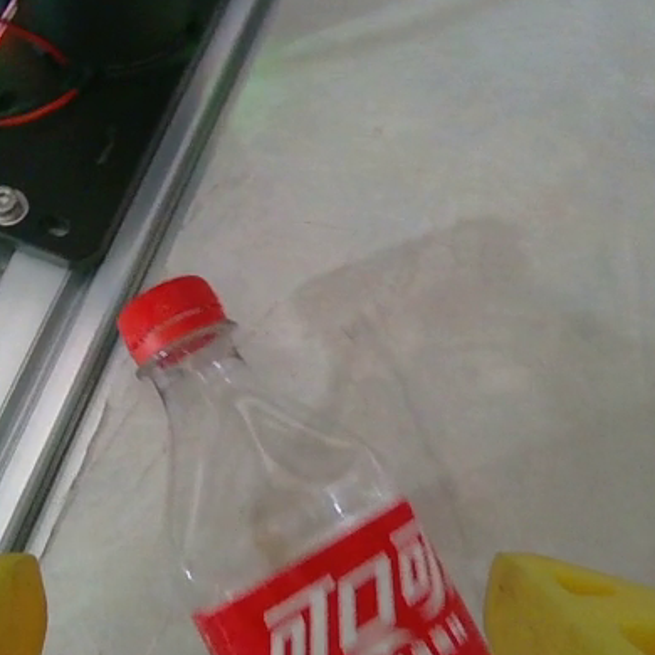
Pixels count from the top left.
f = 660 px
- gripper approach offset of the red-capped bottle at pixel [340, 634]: 0.036 metres
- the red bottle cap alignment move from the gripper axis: left by 0.024 metres, up by 0.000 metres
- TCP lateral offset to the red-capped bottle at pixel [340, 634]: right by 0.017 metres
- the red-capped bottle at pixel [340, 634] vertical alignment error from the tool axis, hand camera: down by 0.052 metres
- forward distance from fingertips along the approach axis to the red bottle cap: 0.100 metres
